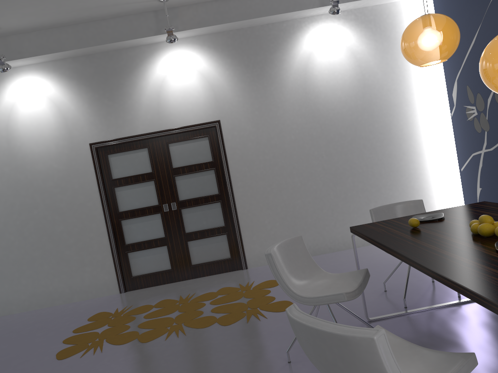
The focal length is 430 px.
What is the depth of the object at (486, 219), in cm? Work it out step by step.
Endpoints: (478, 220), (494, 220)
Actual size ≈ 9.1 cm
Size in the image = 494 - 478 = 16 px
Distance from the camera = focal length · actual size / size in the image = 430 · 9.1 / 16 = 244.6 cm
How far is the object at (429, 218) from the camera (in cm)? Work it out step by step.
Endpoints: (411, 217), (444, 214)
Actual size ≈ 24.5 cm
Size in the image = √((444 - 411)² + (217 - 214)²) = 33 px
Distance from the camera = focal length · actual size / size in the image = 430 · 24.5 / 33 = 319.2 cm
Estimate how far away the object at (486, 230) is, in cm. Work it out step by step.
Endpoints: (477, 229), (494, 229)
Actual size ≈ 9.8 cm
Size in the image = 494 - 477 = 17 px
Distance from the camera = focal length · actual size / size in the image = 430 · 9.8 / 17 = 247.9 cm
